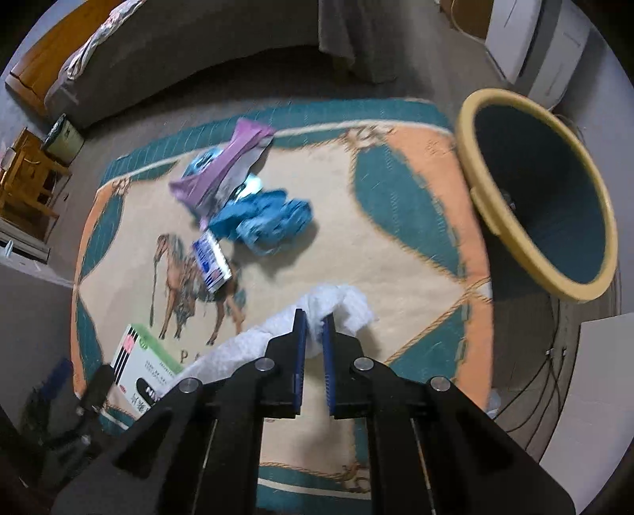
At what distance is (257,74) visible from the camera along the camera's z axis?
25.24 inches

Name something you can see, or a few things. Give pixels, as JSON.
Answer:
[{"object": "bin", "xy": [543, 190]}, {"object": "white tissue", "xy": [349, 305]}]

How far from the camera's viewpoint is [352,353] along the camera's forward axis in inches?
3.40

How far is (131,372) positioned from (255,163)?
241 millimetres

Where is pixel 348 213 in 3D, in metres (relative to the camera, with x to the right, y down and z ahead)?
(0.028, -0.037, 0.193)

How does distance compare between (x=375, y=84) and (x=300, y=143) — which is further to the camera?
(x=375, y=84)

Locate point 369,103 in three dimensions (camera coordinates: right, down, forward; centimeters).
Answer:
(5.8, -16.3, 21.3)

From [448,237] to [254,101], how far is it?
677 mm

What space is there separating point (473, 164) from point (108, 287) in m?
0.405

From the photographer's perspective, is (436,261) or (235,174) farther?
(235,174)

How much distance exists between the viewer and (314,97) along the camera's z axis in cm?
56.0

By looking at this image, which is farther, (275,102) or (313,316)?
(275,102)

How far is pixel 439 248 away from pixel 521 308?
1.221 ft

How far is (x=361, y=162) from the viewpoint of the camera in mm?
201

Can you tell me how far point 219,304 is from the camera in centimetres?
19.4

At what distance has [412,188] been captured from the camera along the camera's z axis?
0.186 m

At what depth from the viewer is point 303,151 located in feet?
0.708

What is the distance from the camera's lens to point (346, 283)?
178mm
